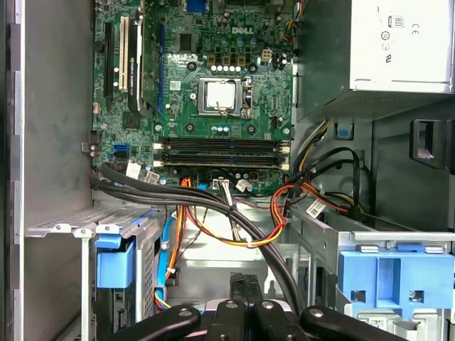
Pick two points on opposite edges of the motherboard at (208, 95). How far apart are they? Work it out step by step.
True span ≈ 24.4 cm
Edges: (93, 91), (292, 98)
Apparent span = √((292 − 93)² + (98 − 91)²) = 199 px
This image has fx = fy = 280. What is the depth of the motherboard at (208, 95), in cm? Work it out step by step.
Depth = focal length × true span ÷ apparent span = 280 × 24.4 ÷ 199 = 34.3 cm
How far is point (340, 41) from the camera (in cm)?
22.4
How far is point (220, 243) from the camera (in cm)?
36.6
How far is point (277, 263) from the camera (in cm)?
25.8
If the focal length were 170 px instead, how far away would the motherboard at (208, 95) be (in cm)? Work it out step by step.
Depth = focal length × true span ÷ apparent span = 170 × 24.4 ÷ 199 = 20.8 cm
